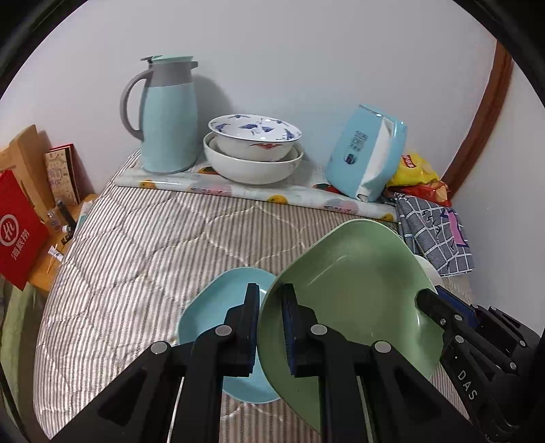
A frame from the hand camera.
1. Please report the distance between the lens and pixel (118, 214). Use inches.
11.7 inches
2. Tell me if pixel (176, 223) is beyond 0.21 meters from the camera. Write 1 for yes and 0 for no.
1
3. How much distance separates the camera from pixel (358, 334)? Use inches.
5.1 inches
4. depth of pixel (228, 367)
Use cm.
6.5 centimeters
